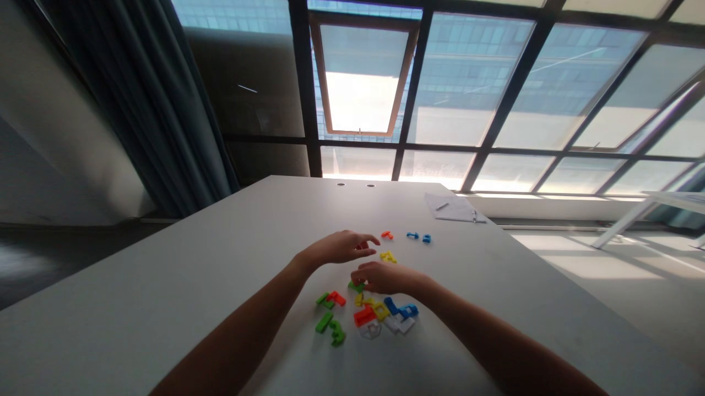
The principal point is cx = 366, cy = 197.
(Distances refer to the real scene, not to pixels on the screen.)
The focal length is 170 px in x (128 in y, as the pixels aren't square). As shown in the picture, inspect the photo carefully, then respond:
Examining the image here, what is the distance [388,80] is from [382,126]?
0.51 meters

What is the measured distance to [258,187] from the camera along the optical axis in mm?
913

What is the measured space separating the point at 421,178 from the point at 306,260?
1666 millimetres

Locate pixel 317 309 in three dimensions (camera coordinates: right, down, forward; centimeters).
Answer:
(-9.9, 30.0, 34.8)

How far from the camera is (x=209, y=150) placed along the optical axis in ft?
4.67

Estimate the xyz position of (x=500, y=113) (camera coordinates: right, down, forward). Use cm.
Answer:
(111.4, -93.5, 142.5)

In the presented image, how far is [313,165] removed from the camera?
5.642 feet

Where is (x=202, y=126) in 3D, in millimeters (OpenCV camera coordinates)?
(-1265, -730, 1322)

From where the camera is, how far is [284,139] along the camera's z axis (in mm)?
1730

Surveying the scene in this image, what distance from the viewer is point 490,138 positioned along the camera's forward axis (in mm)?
1582

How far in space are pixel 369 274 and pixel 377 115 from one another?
1.96 m

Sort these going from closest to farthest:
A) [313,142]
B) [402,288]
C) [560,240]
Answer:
1. [402,288]
2. [313,142]
3. [560,240]

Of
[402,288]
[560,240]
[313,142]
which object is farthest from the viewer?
[560,240]

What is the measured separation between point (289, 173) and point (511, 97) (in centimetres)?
211.1

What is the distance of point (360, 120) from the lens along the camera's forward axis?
1.83 meters

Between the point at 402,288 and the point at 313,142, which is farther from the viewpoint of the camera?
the point at 313,142

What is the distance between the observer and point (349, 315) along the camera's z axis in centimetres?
34.0

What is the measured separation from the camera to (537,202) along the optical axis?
1.84m

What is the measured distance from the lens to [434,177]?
178.2 cm

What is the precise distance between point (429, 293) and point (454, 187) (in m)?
1.84

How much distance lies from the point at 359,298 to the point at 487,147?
1.93 meters

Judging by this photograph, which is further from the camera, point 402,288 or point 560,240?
point 560,240
